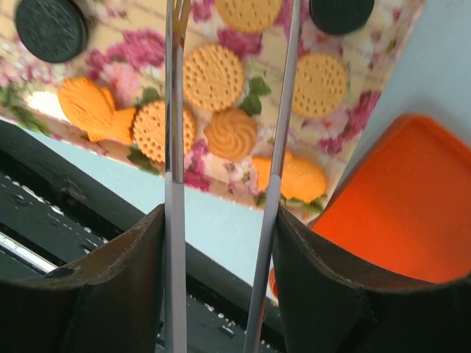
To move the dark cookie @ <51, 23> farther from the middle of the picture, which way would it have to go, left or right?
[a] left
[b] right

[a]

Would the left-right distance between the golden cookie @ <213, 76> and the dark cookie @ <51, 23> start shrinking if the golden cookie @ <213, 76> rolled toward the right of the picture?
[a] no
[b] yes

[a]

